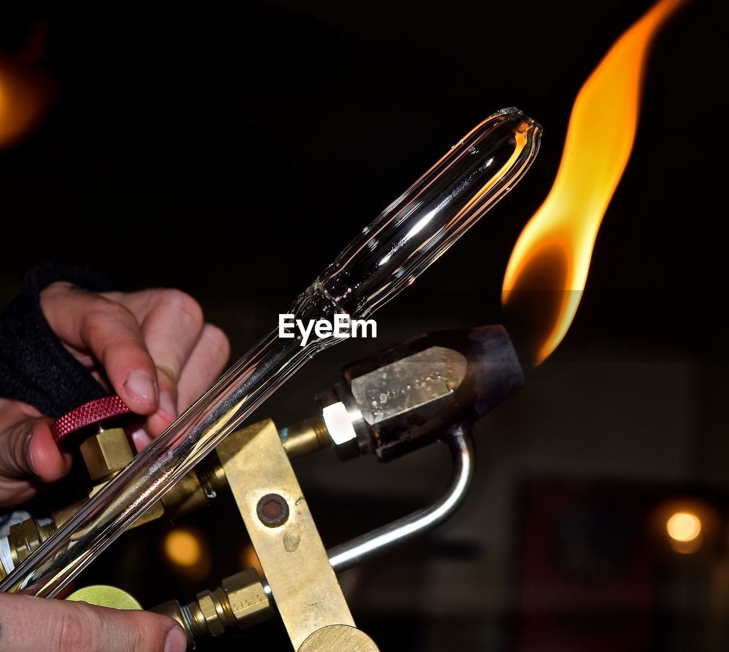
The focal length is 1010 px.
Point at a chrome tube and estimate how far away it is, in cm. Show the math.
Pixel: (417, 517)
Edge pixels: (334, 571), (472, 460)
Size in the image = √((472 − 334)² + (571 − 460)²) = 177 px
Actual size ≈ 6.4 cm
Depth = focal length × actual size / size in the image = 1010 × 6.4 / 177 = 36.5 cm
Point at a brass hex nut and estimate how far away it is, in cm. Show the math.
Pixel: (246, 597)
Edge pixels: (238, 573), (255, 623)
Size in the image = √((255 − 238)² + (623 − 573)²) = 53 px
Actual size ≈ 1.9 cm
Depth = focal length × actual size / size in the image = 1010 × 1.9 / 53 = 36.2 cm
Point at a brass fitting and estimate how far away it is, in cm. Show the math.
Pixel: (221, 607)
Edge pixels: (153, 610), (265, 593)
Size in the image = √((265 − 153)² + (610 − 593)²) = 113 px
Actual size ≈ 4.1 cm
Depth = focal length × actual size / size in the image = 1010 × 4.1 / 113 = 36.6 cm
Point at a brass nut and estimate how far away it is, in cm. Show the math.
Pixel: (106, 452)
Edge pixels: (87, 468), (126, 435)
Size in the image = √((126 − 87)² + (468 − 435)²) = 51 px
Actual size ≈ 2.0 cm
Depth = focal length × actual size / size in the image = 1010 × 2.0 / 51 = 39.6 cm
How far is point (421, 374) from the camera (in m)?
0.36
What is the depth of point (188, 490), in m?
0.38
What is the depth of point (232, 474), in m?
0.38
